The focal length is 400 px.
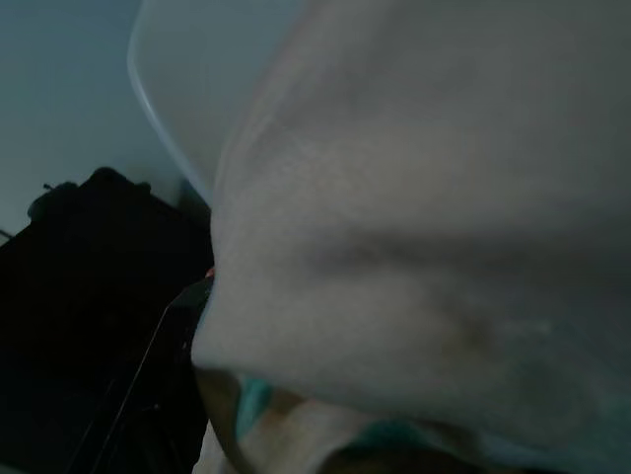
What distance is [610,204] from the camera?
0.358 feet

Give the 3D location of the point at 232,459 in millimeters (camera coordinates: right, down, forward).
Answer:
(-16, 44, 77)

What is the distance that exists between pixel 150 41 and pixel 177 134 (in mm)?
92

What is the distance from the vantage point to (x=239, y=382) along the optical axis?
0.07m

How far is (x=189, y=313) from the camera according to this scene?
6.7 cm

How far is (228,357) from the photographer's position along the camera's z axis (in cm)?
7.2

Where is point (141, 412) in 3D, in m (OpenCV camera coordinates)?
(-0.029, 0.030, 0.066)

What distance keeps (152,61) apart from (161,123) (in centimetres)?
6.0

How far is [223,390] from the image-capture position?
7.6cm

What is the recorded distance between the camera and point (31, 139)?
84.5 cm

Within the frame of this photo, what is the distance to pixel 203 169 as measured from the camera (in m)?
0.41

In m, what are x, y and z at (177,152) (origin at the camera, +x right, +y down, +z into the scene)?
(-0.142, -0.082, 0.410)

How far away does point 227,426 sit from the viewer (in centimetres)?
7.7

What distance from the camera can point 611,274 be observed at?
101mm
